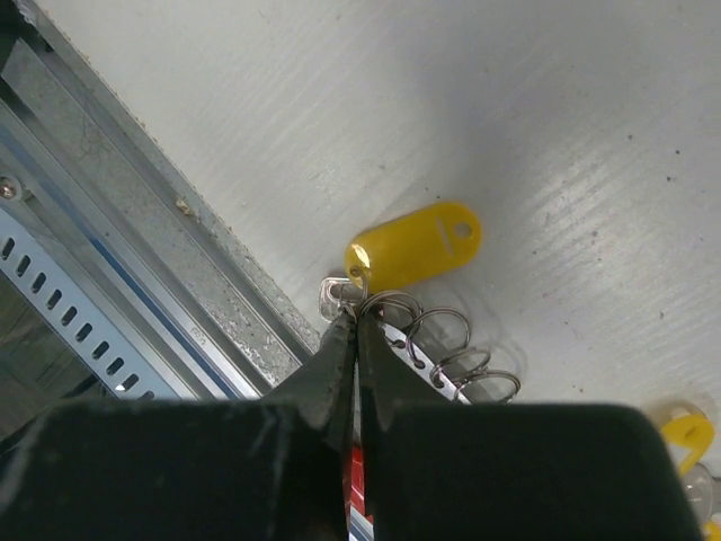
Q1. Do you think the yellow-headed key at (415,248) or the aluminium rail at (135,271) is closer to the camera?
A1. yellow-headed key

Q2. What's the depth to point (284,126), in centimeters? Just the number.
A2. 15.0

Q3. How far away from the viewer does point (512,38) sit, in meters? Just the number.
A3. 0.122

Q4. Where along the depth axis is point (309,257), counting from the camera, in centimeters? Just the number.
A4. 16.4

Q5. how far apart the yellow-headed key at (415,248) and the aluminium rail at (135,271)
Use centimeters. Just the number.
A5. 12.8

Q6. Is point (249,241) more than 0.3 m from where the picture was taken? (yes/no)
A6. No.

